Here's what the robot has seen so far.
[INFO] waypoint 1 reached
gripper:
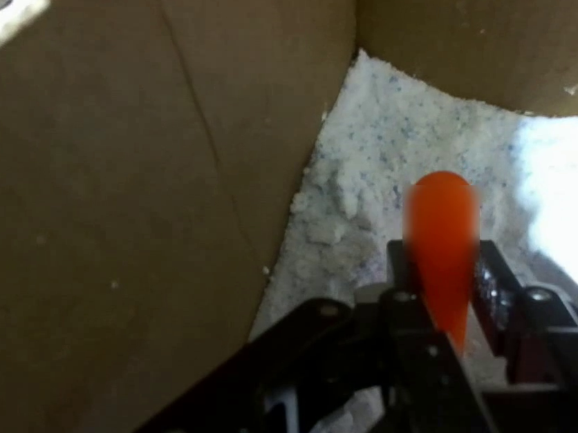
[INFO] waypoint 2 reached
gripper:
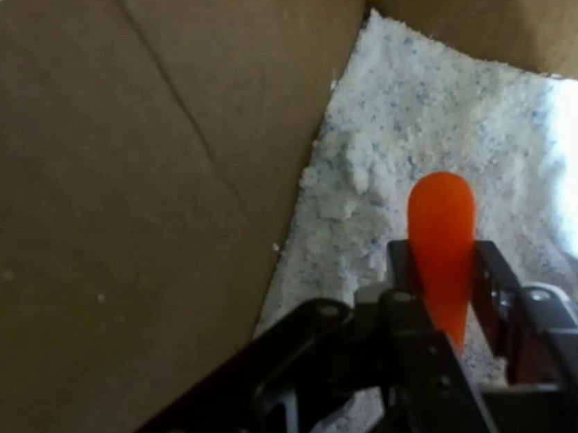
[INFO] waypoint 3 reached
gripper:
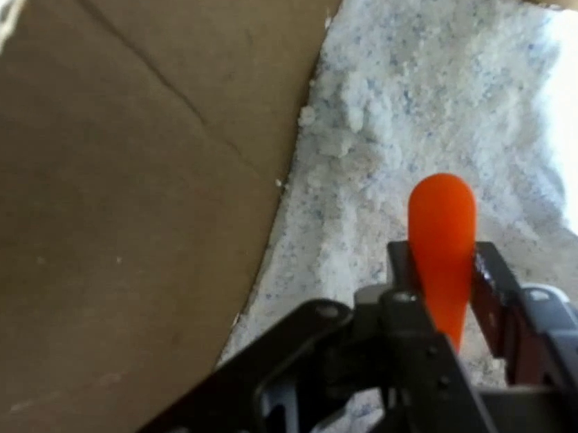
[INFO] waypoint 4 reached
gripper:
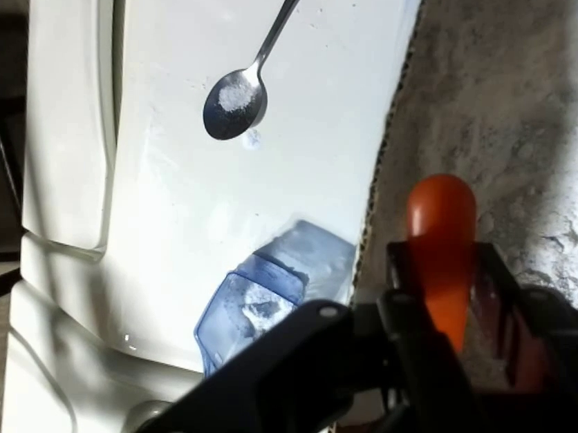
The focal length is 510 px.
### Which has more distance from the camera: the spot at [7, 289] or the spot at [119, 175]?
the spot at [7, 289]

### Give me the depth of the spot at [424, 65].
252 millimeters

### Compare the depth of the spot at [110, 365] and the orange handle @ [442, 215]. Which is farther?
the spot at [110, 365]

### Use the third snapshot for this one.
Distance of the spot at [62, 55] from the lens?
86 millimeters

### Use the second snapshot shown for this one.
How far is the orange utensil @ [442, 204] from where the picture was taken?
149 millimeters

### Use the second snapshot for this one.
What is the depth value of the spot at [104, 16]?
79 millimeters

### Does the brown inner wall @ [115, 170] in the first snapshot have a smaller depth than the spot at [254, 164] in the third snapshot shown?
yep

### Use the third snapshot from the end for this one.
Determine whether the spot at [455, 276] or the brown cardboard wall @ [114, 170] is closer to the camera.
the brown cardboard wall @ [114, 170]

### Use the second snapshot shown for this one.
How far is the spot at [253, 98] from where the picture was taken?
128 millimeters

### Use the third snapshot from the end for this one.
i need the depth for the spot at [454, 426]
74 millimeters

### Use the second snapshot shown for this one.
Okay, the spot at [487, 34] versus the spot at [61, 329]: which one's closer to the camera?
the spot at [61, 329]

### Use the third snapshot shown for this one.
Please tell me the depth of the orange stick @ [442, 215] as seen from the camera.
150 millimeters

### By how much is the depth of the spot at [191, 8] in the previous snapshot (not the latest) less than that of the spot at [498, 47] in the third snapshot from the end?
61 millimeters

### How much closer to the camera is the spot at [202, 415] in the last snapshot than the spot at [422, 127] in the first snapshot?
101 millimeters

